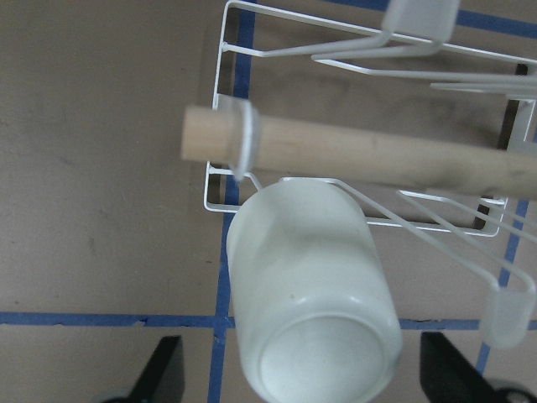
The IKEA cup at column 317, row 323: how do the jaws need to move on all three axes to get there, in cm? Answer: The fingertips need to go 0.4 cm to the right, 2.2 cm up and 3.2 cm back.
